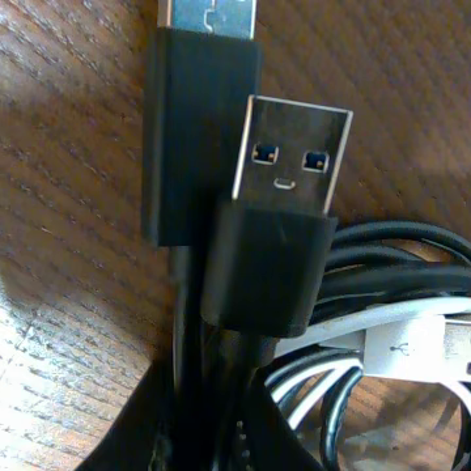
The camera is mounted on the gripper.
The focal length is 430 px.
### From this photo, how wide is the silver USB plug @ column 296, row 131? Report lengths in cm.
1.3 centimetres

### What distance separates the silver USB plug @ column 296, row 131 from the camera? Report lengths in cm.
5.5 centimetres

